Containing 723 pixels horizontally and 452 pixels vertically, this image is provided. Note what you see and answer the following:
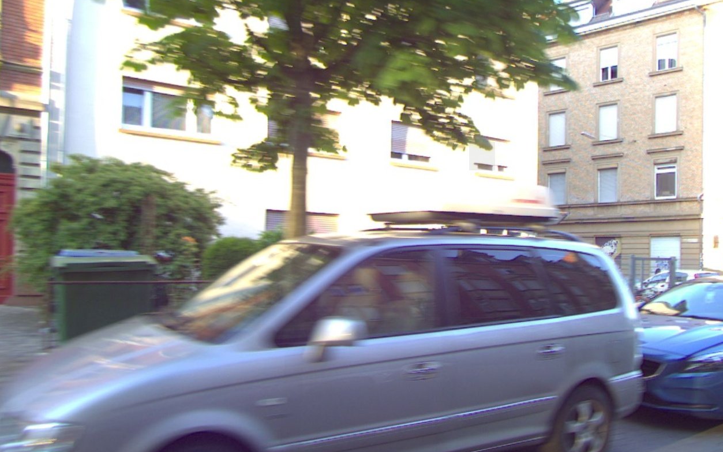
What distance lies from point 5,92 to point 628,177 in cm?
3021

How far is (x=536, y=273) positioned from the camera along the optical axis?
413cm

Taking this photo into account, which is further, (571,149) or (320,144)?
(571,149)

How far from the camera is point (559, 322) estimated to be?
4.13 m

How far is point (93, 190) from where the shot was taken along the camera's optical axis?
1017cm

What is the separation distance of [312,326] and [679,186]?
1289 inches

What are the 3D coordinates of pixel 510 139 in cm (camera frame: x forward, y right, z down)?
(2028, 532, -296)

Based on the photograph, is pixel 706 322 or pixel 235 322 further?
pixel 706 322

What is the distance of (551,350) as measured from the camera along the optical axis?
3.87 metres

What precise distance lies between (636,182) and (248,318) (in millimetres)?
33336

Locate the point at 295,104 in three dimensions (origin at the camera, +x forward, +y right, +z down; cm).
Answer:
(545, -62, -110)

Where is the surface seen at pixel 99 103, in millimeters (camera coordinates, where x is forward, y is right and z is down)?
(13724, -6185, -2767)

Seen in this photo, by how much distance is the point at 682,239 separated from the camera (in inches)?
1190

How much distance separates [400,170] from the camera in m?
17.9

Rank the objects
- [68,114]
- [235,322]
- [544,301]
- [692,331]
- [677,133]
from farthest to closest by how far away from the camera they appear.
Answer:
1. [677,133]
2. [68,114]
3. [692,331]
4. [544,301]
5. [235,322]

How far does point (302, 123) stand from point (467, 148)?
8.13 ft

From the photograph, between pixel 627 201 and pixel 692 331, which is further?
pixel 627 201

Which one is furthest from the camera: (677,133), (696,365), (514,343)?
(677,133)

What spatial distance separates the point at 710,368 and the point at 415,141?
45.4ft

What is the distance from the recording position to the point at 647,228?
3145 centimetres

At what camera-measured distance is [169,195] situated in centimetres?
1077

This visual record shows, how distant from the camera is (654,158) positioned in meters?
31.4

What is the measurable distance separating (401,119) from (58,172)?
7275 mm
